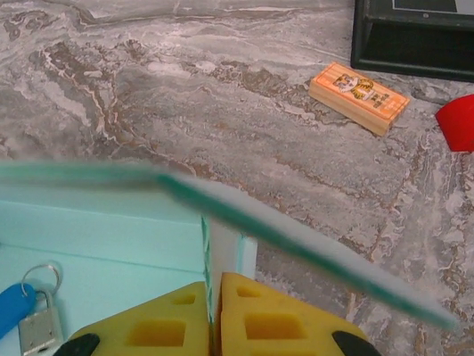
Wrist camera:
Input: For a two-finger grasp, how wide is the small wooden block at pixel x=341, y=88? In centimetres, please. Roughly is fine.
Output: 3 centimetres.
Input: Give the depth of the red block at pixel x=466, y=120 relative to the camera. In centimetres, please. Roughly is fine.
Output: 21 centimetres.
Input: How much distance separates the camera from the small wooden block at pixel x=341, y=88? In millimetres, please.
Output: 236 millimetres.
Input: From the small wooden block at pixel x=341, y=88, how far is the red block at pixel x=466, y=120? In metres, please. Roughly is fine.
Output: 0.08 metres.
